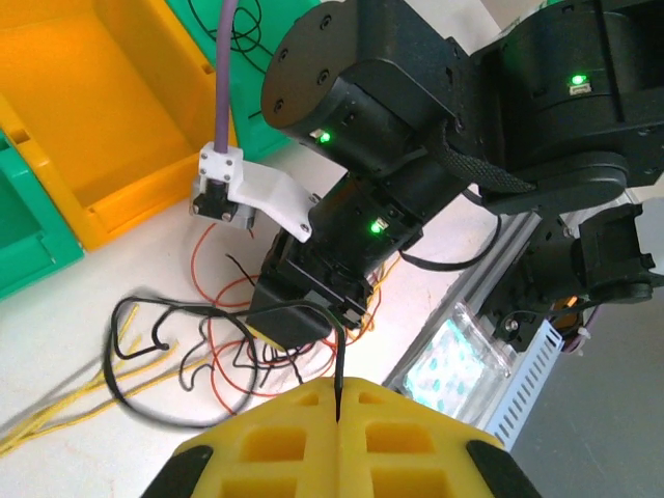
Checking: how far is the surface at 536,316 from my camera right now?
46.2 cm.
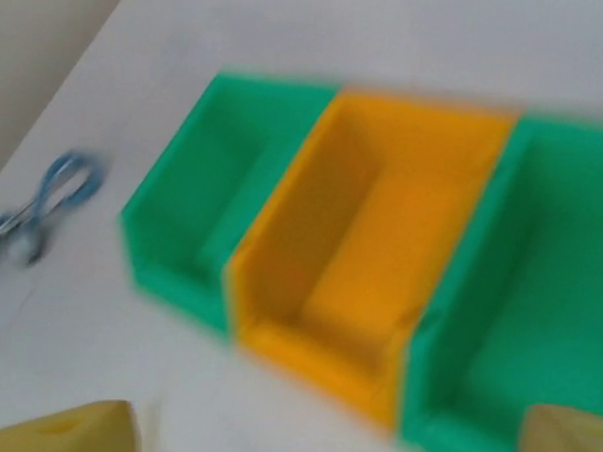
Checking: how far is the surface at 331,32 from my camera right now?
50.2 cm.
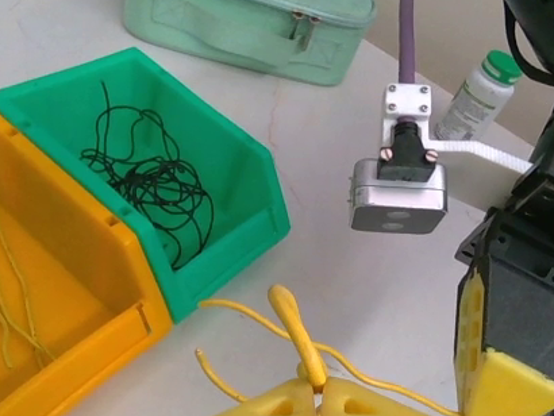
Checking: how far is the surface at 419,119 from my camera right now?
22.5 cm.
